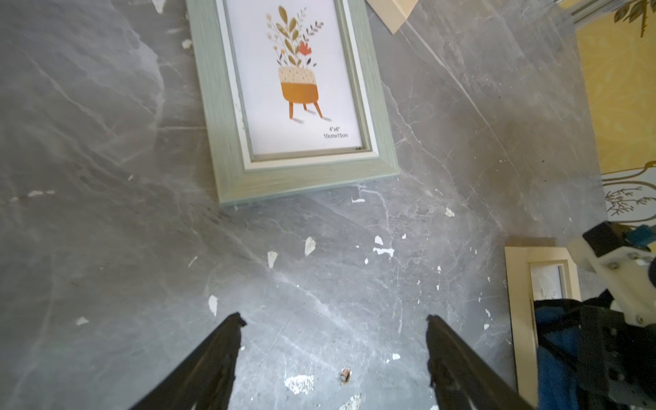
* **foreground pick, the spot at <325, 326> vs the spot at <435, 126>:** the spot at <325, 326>
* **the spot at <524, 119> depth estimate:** 361 mm
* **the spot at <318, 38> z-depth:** 198 mm
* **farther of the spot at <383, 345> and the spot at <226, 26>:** the spot at <383, 345>
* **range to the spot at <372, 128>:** 214 mm
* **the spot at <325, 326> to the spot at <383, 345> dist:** 60 mm
